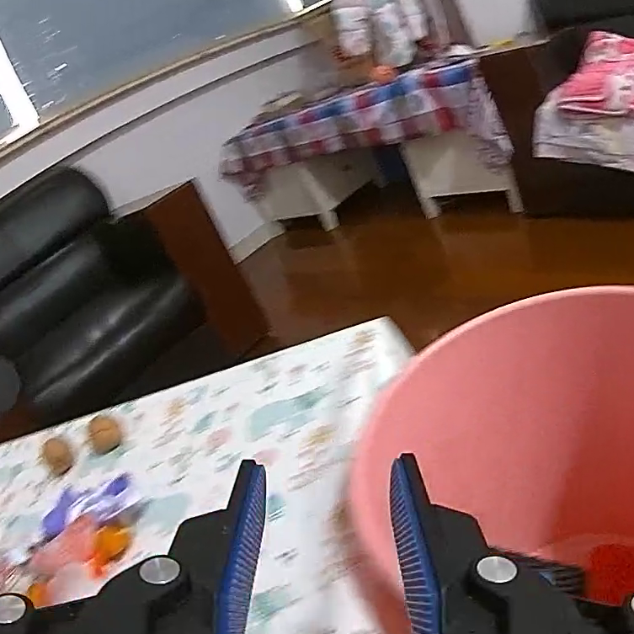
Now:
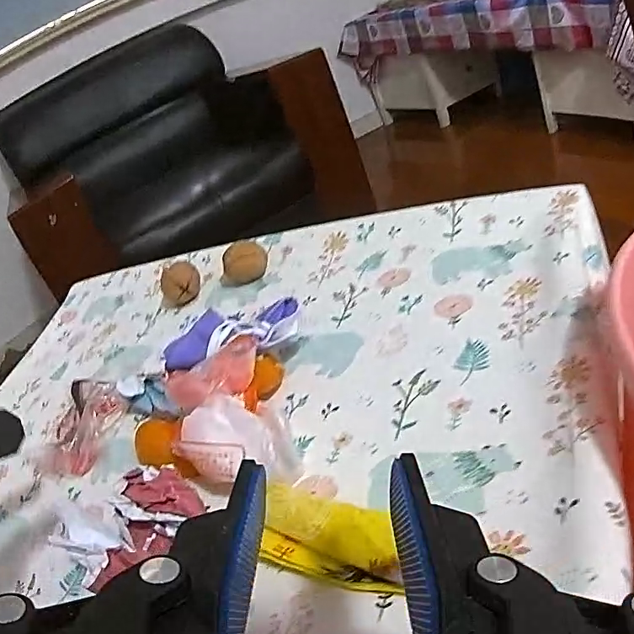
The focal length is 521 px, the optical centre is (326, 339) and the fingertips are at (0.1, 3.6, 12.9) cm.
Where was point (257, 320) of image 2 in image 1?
[103, 495]
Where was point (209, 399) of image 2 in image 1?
[62, 569]
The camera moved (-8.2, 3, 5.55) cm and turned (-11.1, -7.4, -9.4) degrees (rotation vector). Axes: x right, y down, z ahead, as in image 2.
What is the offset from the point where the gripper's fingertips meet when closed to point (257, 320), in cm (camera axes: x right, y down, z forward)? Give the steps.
Same point in image 1: (103, 495)
Lens distortion: too large to triangulate
Depth ≈ 29.8 cm
Right of the camera = (x - centre x) × depth / focal length = (257 - 326) × 29.8 / 521 = -3.9 cm
Down from the camera = (y - centre y) × depth / focal length = (320 - 339) × 29.8 / 521 = -1.1 cm
Offset = (right, down, depth) - fingertips = (-3.9, -1.1, 29.8) - (0.1, 3.6, 12.9) = (-4.0, -4.7, 16.9) cm
Between the fingers? no
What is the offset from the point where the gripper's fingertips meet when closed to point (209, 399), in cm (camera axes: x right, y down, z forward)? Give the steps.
Same point in image 1: (62, 569)
Lens distortion: too large to triangulate
Depth ≈ 24.2 cm
Right of the camera ≈ -5.6 cm
Down from the camera ≈ 2.9 cm
Offset = (right, down, depth) - fingertips = (-5.6, 2.9, 24.2) - (0.1, 3.6, 12.9) = (-5.7, -0.7, 11.3) cm
Between the fingers? no
